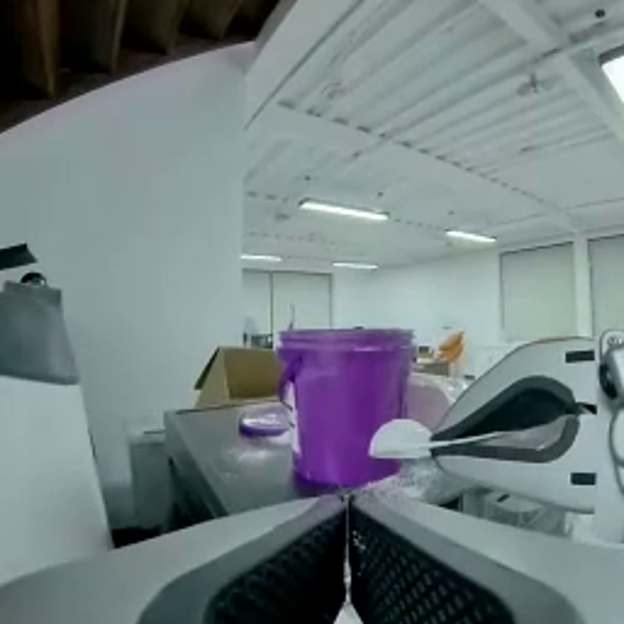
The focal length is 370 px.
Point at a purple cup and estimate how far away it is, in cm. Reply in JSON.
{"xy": [344, 405], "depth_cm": 37.3}
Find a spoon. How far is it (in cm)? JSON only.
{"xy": [400, 442], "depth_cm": 22.5}
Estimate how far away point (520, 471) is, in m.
0.172
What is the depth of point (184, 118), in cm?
153.9
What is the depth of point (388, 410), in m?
0.390
